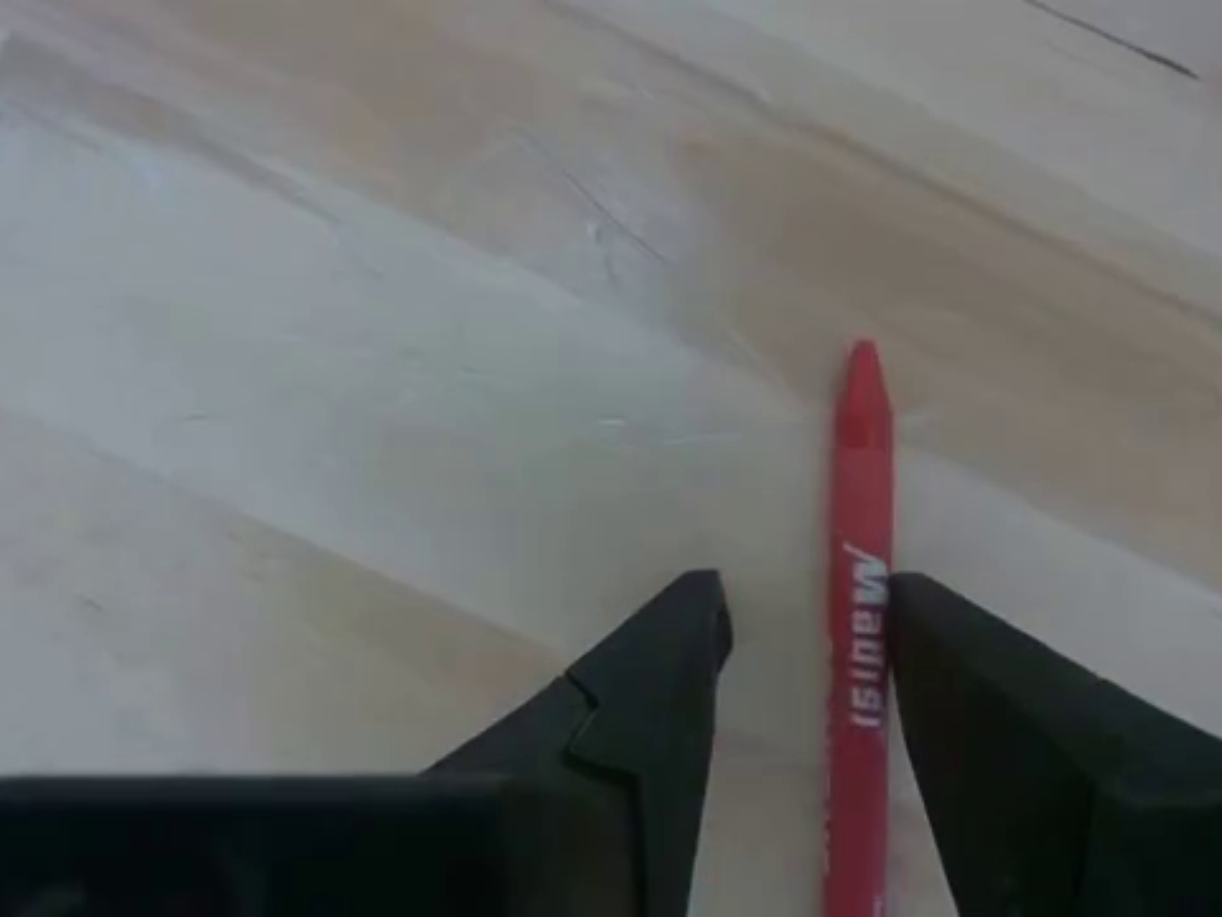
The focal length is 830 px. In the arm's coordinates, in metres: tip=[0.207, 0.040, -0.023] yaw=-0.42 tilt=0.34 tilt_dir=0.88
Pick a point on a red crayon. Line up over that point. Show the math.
Red crayon: pixel (854, 612)
Where the gripper would land: (802, 603)
Gap right in the image: about 0.004 m
Gap up in the image: about 0.000 m
Image right, in the arm's axes = (cos(yaw), sin(yaw)) = (cos(-0.42), sin(-0.42)) = (0.913, -0.408)
Image up, in the arm's axes = (-sin(yaw), cos(yaw)) = (0.408, 0.913)
Move = gap right * image right + gap up * image up = 0.004 * (0.913, -0.408) + 0.000 * (0.408, 0.913) = (0.004, -0.002) m
New position = tip + move = (0.207, 0.040) + (0.004, -0.002) = (0.211, 0.038) m
Length of the move = sqrt(0.004^2 + (-0.002)^2) = 0.004 m
Lined up to begin with (within 0.02 m)? 0.004 < 0.02, so yes
